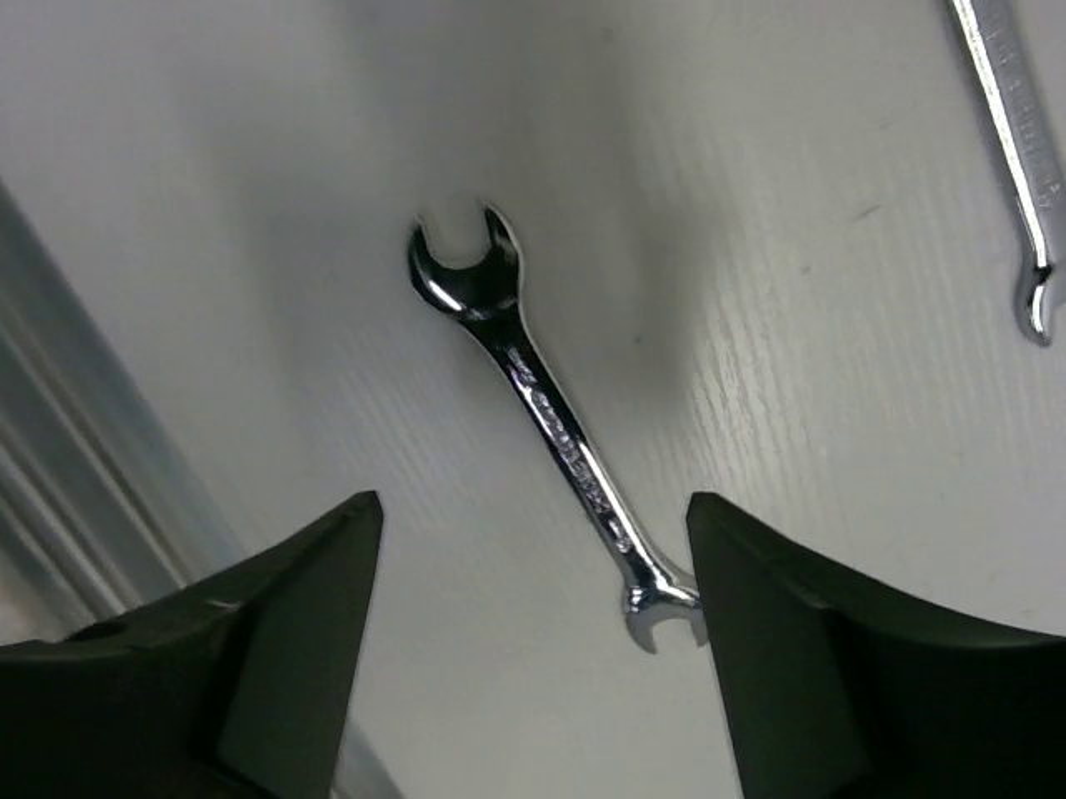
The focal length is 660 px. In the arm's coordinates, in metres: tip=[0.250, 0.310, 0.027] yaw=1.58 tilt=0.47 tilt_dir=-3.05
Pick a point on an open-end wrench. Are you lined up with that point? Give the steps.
Open-end wrench: at (1026, 140)
Spot straight below the gripper: (539, 431)
Offset right in the picture ≈ 0.119 m
Offset up in the picture ≈ 0.077 m
Picture right, in the arm's axes = (cos(yaw), sin(yaw)) = (cos(1.58), sin(1.58)) = (-0.009, 1.000)
Picture up, in the arm's axes = (-sin(yaw), cos(yaw)) = (-1.000, -0.009)
Move = offset right · picture right + offset up · picture up = 0.119 · (-0.009, 1.000) + 0.077 · (-1.000, -0.009) = (-0.078, 0.118) m
Target = tip + move = (0.250, 0.310) + (-0.078, 0.118) = (0.172, 0.428) m
Distance to move = √((-0.078)² + 0.118²) = 0.141 m
Lined up (within 0.02 m)? 0.141 ≥ 0.02, so no
